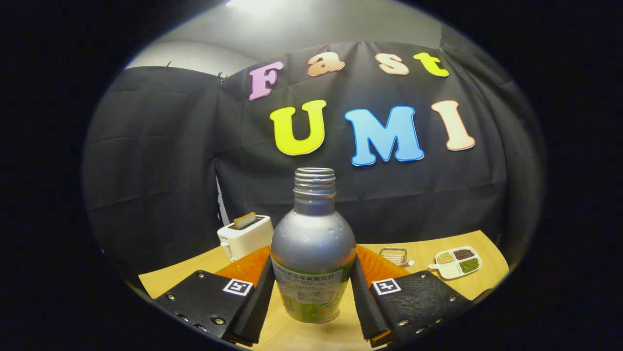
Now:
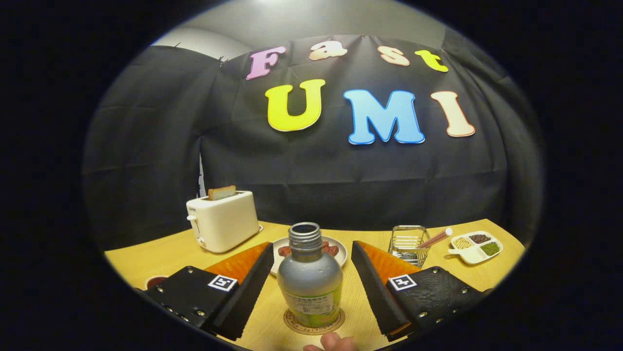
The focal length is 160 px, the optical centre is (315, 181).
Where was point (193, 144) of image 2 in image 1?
[209, 167]
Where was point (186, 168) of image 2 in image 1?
[204, 189]
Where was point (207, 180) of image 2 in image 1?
[226, 199]
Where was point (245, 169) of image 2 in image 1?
[260, 189]
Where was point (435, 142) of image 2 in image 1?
[434, 157]
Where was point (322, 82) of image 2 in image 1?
[323, 103]
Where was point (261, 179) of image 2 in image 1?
[275, 199]
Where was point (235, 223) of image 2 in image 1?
[260, 244]
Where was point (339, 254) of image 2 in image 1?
hidden
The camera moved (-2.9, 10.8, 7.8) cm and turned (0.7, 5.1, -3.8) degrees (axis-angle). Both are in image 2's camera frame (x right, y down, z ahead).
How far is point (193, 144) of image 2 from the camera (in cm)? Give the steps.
Match in image 1: (209, 167)
Lens distortion: too large to triangulate
Estimated depth ≈ 77.9 cm
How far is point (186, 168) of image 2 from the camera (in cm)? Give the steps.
Match in image 1: (204, 189)
Lens distortion: too large to triangulate
Estimated depth ≈ 73.8 cm
